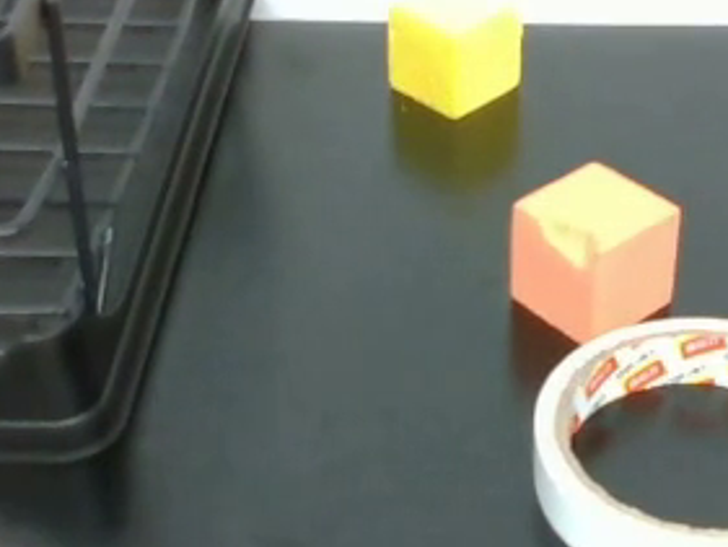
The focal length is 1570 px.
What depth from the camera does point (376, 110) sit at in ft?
2.011

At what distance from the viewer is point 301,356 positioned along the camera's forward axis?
0.492 meters

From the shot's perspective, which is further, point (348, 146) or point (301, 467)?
point (348, 146)

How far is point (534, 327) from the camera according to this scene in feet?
1.642

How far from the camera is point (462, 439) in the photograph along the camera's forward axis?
458mm

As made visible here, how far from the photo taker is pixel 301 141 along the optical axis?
59.5 centimetres

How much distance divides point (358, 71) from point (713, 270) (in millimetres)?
183

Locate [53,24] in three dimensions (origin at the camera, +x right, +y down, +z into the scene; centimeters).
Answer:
(-7.7, -6.2, 40.4)

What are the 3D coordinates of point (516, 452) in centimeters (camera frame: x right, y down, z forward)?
(4.4, 5.2, 45.3)

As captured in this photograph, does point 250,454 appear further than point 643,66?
No

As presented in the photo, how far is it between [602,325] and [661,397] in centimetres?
3.3

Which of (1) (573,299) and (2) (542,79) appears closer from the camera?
(1) (573,299)

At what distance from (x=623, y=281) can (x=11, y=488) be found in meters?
0.194

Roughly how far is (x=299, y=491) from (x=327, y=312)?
8.4 centimetres

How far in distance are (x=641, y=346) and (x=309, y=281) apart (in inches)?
4.62

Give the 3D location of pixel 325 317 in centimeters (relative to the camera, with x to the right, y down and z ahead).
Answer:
(-1.3, 1.4, 50.8)

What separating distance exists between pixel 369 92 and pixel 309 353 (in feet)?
0.537

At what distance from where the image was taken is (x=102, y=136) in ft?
1.925

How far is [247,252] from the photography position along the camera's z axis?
53.8 centimetres

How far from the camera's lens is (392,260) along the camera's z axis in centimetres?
53.3

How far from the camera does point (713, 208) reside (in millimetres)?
553
